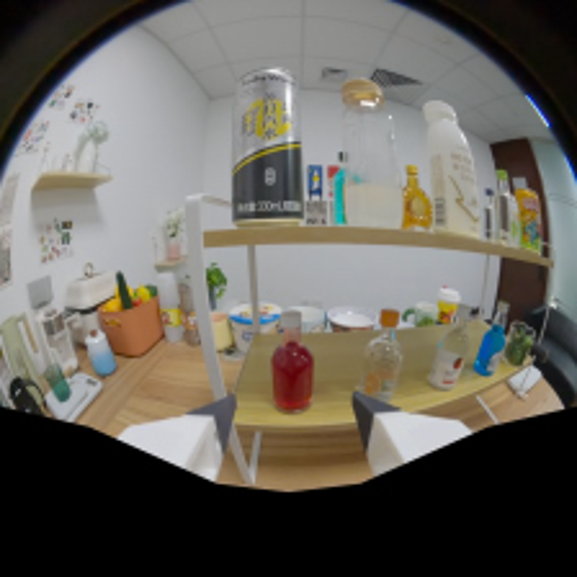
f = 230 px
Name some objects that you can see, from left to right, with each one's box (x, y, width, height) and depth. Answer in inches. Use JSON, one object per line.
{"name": "orange storage basket", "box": [98, 296, 67, 62], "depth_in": 20.1}
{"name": "white plastic bottle", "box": [157, 273, 28, 70], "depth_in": 24.5}
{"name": "black silver beverage can", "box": [232, 67, 72, 160], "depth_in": 5.0}
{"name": "red liquid bottle", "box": [270, 312, 44, 100], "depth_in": 7.1}
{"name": "white bowl", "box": [327, 307, 52, 25], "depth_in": 25.3}
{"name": "clear glass bottle", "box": [343, 77, 61, 152], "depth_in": 5.4}
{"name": "clear glass bottle", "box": [355, 309, 47, 93], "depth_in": 7.2}
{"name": "yellow liquid bottle", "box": [402, 165, 31, 64], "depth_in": 9.7}
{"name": "white plastic bottle", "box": [422, 100, 60, 140], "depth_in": 5.5}
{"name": "clear glass bottle", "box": [428, 304, 51, 88], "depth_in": 7.2}

